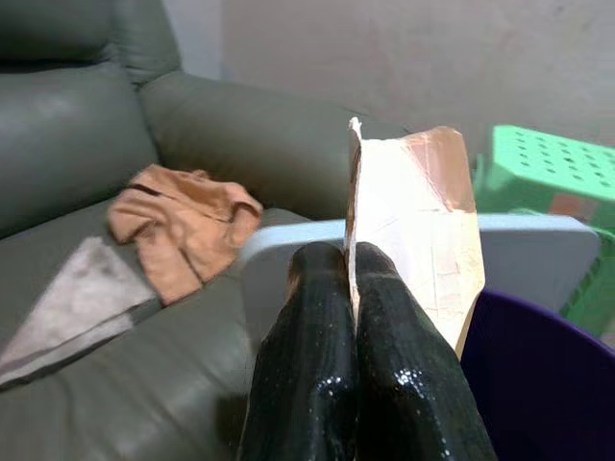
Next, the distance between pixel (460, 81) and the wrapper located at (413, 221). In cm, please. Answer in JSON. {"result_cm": 88.7}
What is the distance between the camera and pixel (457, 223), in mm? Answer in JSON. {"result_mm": 132}
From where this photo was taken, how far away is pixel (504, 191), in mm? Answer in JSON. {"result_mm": 597}
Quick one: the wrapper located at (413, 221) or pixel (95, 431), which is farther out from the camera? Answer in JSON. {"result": "pixel (95, 431)"}
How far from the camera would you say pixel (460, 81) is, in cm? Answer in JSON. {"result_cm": 88.9}
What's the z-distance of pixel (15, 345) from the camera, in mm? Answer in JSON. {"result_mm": 426}
